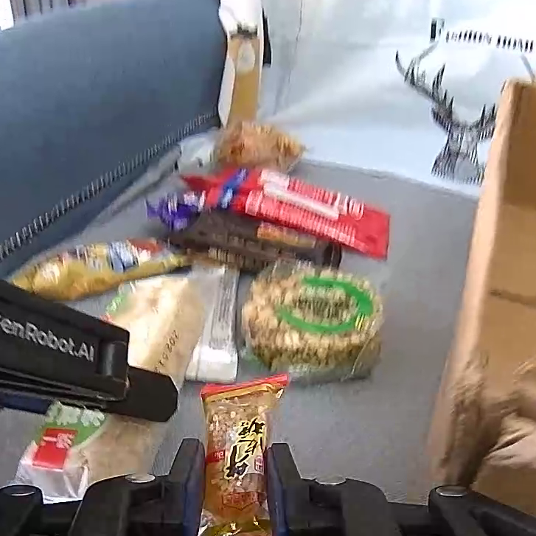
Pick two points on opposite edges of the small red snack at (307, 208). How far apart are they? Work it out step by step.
Actual size ≈ 16.9 cm
Endpoints: (193, 174), (389, 233)
Size in pixels = √((389 − 193)² + (233 − 174)²) = 205 px
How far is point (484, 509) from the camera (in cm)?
8.1
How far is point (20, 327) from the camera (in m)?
0.112
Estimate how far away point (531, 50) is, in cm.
48.2
